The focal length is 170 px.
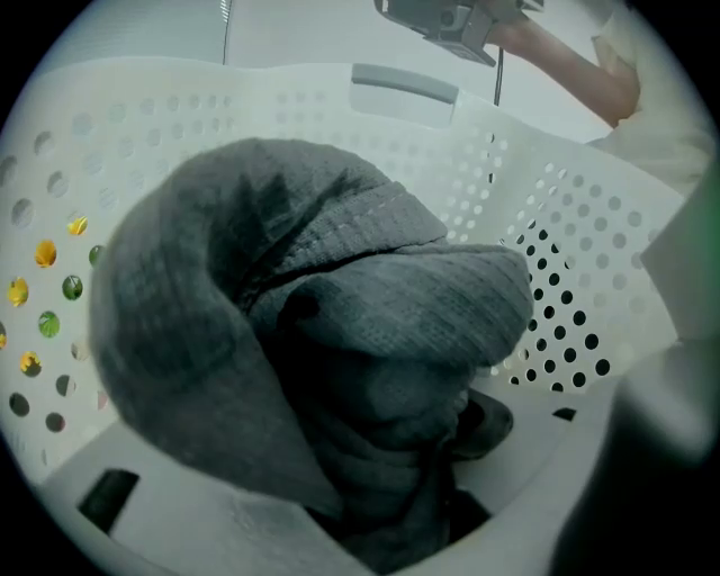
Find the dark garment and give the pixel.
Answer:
(338, 339)

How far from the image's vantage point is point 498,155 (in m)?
0.560
